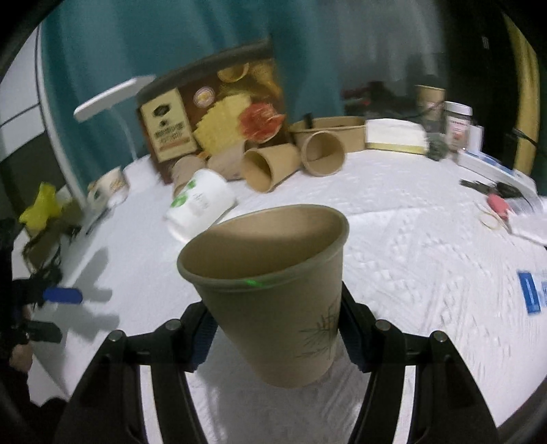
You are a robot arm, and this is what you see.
Query: Do you have the brown cup in sight? True or false?
Result: true
Query: What's the camera depth reading for the surface at 220,246 in m?
Result: 0.107
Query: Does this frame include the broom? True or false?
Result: false
